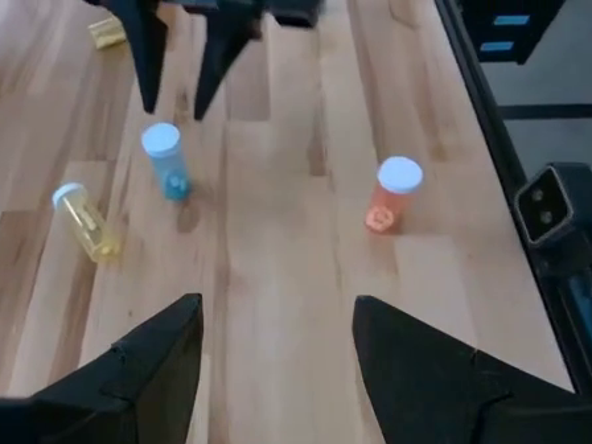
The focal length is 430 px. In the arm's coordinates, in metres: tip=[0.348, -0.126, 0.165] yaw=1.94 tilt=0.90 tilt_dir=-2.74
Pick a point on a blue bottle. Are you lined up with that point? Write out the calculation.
Blue bottle: at (164, 161)
Where the gripper would land if lowered vertically: (276, 424)
Gap right in the image ≈ -0.074 m
Gap up in the image ≈ 0.165 m
Image right, in the arm's axes = (cos(yaw), sin(yaw)) = (cos(1.94), sin(1.94)) = (-0.361, 0.933)
Image up, in the arm's axes = (-sin(yaw), cos(yaw)) = (-0.933, -0.361)
Move = gap right × image right + gap up × image up = -0.074 × (-0.361, 0.933) + 0.165 × (-0.933, -0.361) = (-0.127, -0.129) m
New position = tip + move = (0.348, -0.126) + (-0.127, -0.129) = (0.221, -0.255) m
Distance to move = √((-0.127)² + (-0.129)²) = 0.181 m
Lined up (within 0.02 m)? 0.181 ≥ 0.02, so no
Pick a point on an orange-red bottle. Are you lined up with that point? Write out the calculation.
Orange-red bottle: at (391, 194)
Where the gripper would land if lowered vertically: (276, 424)
Gap right in the image ≈ 0.078 m
Gap up in the image ≈ 0.129 m
Image right, in the arm's axes = (cos(yaw), sin(yaw)) = (cos(1.94), sin(1.94)) = (-0.361, 0.933)
Image up, in the arm's axes = (-sin(yaw), cos(yaw)) = (-0.933, -0.361)
Move = gap right × image right + gap up × image up = 0.078 × (-0.361, 0.933) + 0.129 × (-0.933, -0.361) = (-0.149, 0.026) m
New position = tip + move = (0.348, -0.126) + (-0.149, 0.026) = (0.199, -0.100) m
Distance to move = √((-0.149)² + 0.026²) = 0.151 m
Lined up (within 0.02 m)? 0.151 ≥ 0.02, so no
